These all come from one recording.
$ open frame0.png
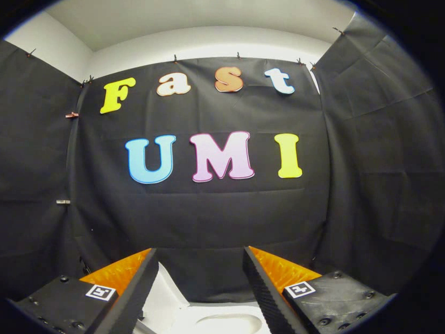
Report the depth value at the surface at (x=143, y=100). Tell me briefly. Approximately 1125 mm.
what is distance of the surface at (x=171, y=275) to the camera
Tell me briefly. Looks like 867 mm.
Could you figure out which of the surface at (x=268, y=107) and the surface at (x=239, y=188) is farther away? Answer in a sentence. It would be the surface at (x=268, y=107).
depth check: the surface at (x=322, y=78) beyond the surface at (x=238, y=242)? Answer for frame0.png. yep
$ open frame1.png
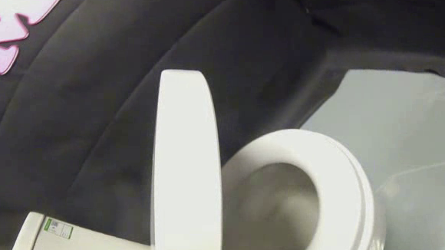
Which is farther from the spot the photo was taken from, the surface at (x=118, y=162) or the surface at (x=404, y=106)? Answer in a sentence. The surface at (x=118, y=162) is further away.
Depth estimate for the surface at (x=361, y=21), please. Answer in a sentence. The depth is 717 mm.
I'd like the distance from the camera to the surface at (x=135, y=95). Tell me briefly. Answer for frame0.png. About 1137 mm from the camera.
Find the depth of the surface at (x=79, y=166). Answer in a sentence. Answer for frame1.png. I'd estimate 776 mm.
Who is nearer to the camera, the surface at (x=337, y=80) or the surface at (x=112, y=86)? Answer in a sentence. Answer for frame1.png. Pretty sure it's the surface at (x=112, y=86).
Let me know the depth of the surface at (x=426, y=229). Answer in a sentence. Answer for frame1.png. That's 372 mm.
